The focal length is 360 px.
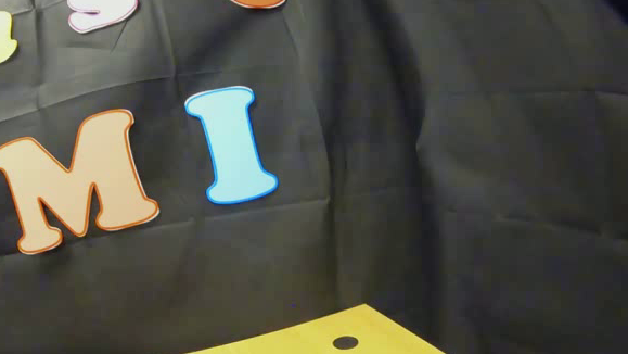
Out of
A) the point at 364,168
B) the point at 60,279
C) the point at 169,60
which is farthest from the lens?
the point at 364,168

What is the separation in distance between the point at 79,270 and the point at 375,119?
0.856 metres

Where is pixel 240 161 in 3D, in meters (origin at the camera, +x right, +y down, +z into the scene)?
(-0.165, -0.042, 0.816)

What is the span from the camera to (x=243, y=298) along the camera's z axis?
77.8 centimetres

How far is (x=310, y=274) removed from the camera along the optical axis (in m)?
0.840

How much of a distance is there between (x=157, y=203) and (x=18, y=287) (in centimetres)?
42.4

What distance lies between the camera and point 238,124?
2.708 feet

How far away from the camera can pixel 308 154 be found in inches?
34.17

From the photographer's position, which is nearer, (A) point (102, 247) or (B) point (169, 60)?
(A) point (102, 247)

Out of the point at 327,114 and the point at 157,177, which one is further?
the point at 327,114

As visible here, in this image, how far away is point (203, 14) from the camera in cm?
84.0

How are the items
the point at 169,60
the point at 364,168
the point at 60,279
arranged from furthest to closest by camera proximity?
the point at 364,168, the point at 169,60, the point at 60,279

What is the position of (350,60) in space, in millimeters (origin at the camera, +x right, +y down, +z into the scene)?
(124, -366, 949)

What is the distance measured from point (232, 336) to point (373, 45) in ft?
3.207

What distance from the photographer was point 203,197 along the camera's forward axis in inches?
30.71

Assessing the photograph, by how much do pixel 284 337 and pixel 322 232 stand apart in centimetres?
29.2

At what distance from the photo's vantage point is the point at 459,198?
97.3 centimetres

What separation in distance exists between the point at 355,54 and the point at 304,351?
847 mm

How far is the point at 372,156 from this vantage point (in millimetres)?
938

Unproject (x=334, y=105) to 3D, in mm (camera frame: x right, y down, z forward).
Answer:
(62, -206, 911)

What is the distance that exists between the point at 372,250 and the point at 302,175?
282 millimetres

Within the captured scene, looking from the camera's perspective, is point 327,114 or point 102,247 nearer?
point 102,247

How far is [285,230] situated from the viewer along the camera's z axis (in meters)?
0.828
